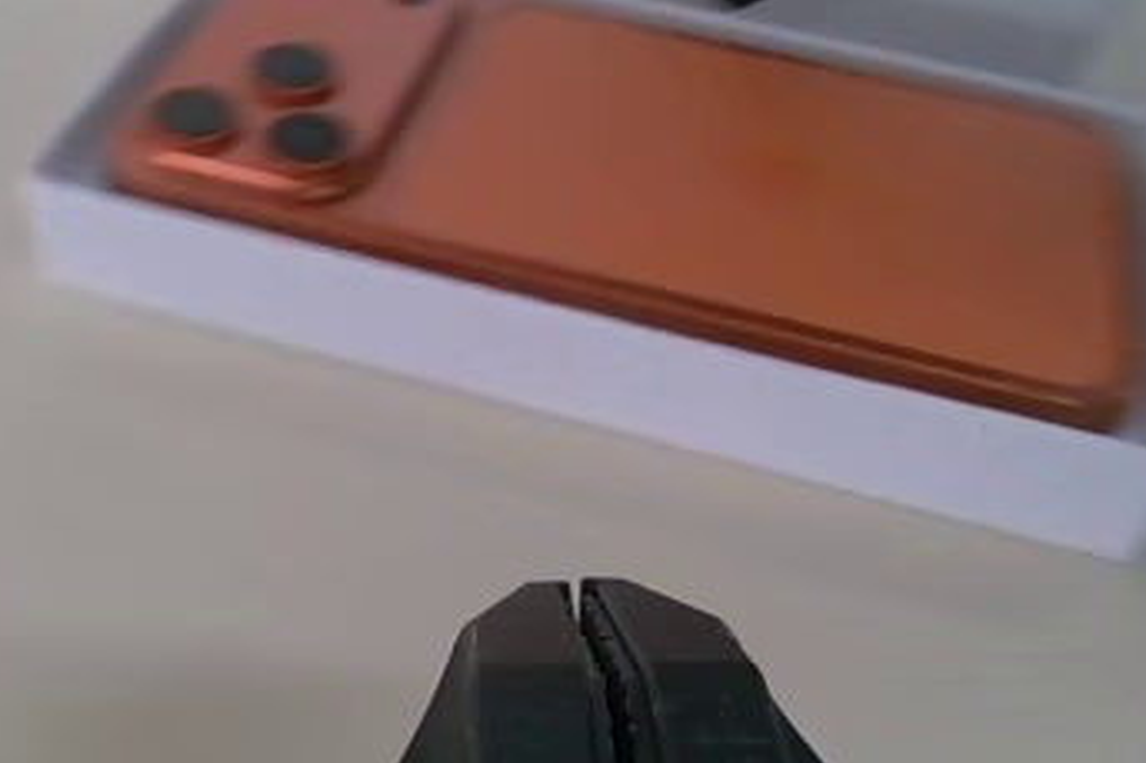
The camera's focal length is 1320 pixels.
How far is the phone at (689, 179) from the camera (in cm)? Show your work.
True size ~ 15.5 cm
Edge pixels: (166, 57), (1136, 284)
Size in the image = sqrt((1136 - 166)**2 + (284 - 57)**2) = 996 px
Distance = focal length * true size / size in the image = 1320 * 15.5 / 996 = 20.5 cm
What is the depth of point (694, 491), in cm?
18.7
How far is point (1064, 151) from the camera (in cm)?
21.1
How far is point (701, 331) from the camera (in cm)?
18.5
